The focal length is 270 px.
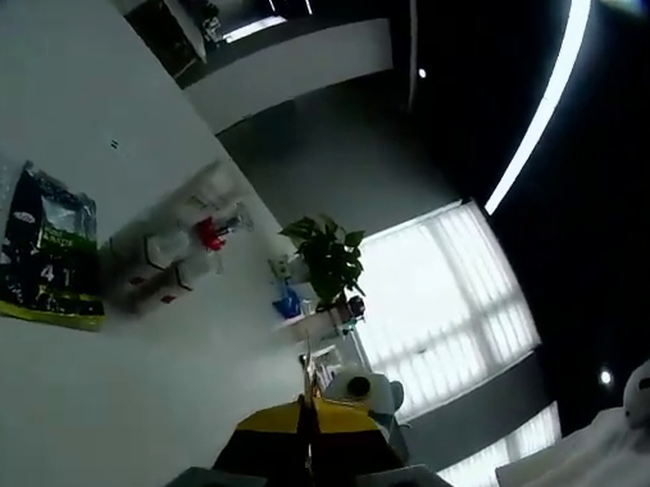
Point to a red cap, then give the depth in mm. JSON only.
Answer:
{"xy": [210, 232], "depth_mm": 255}

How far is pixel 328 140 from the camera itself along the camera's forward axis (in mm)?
3134

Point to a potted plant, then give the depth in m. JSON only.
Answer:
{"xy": [325, 255], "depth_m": 1.032}

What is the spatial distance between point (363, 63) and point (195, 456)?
3206 millimetres

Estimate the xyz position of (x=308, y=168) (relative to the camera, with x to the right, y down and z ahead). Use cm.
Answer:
(-17.9, -85.8, 301.5)

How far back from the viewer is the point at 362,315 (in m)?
0.928

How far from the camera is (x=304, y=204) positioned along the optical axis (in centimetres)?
285.5

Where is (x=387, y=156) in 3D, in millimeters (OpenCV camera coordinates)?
(724, -1002, 2959)

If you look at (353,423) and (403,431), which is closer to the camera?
(353,423)

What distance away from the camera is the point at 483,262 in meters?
2.424

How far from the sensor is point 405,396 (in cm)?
208.0

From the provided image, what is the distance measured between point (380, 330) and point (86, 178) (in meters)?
2.424

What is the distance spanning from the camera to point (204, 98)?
86.23 inches

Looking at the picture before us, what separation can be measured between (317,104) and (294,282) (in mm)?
3180

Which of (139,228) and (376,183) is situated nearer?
(139,228)

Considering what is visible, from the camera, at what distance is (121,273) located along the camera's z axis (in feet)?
0.655

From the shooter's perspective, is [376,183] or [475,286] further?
[376,183]

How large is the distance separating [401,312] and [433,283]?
42.0cm

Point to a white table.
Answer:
[36, 377]

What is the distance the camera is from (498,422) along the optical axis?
1781 mm
